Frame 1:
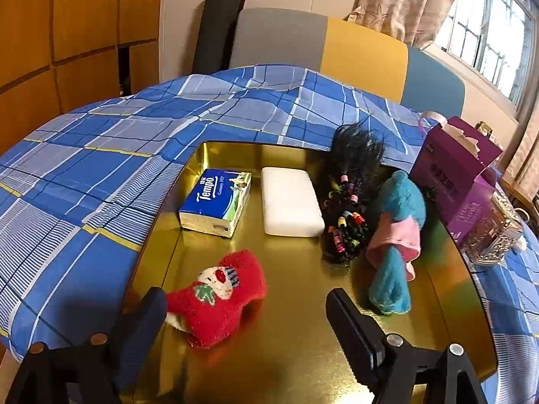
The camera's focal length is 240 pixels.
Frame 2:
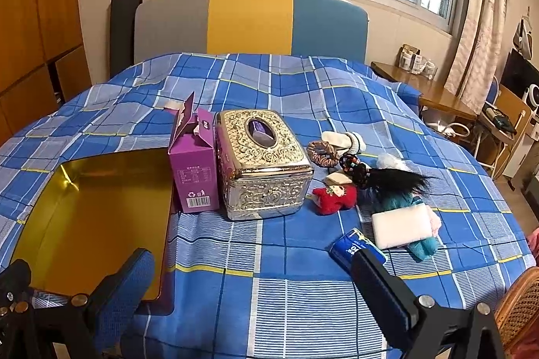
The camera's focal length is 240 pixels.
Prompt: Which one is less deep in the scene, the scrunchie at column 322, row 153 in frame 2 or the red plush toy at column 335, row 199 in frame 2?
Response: the red plush toy

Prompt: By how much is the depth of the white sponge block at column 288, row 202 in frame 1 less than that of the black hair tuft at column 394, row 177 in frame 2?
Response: 4.4 in

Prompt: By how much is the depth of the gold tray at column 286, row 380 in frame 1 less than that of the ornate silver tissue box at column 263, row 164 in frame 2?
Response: 6.7 in

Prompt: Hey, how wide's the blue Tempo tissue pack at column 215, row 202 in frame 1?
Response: 2.2 in

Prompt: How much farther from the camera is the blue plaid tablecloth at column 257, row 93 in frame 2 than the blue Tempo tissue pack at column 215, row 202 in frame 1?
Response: 20.4 in

